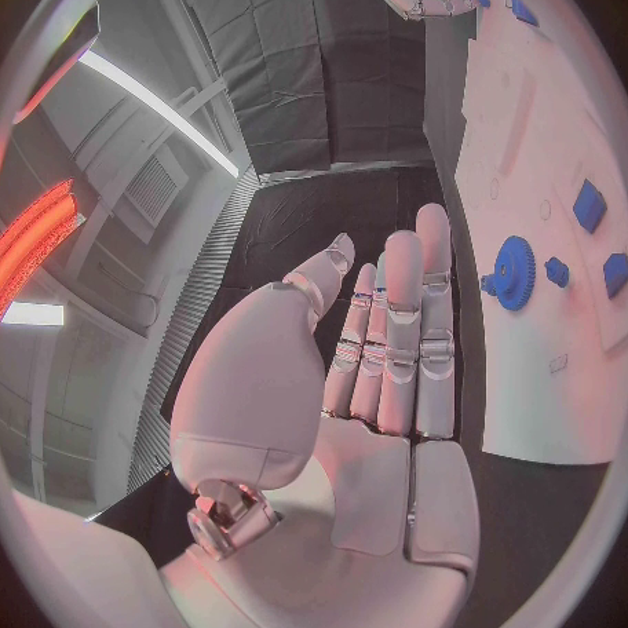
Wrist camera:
viewer distance to the surface at column 192, row 266 (meters): 1.26
the surface at column 328, row 196 distance from lens (meters): 1.06
the surface at column 218, row 237 depth (from camera) (meters): 1.29
the surface at column 167, row 225–the surface at column 192, row 266 distance (meters): 0.67
true distance the surface at column 397, row 194 to the surface at column 218, row 237 (meters): 1.27
the surface at column 397, row 194 depth (from camera) (meters): 0.89
the surface at column 167, row 225 camera range (meters): 1.43
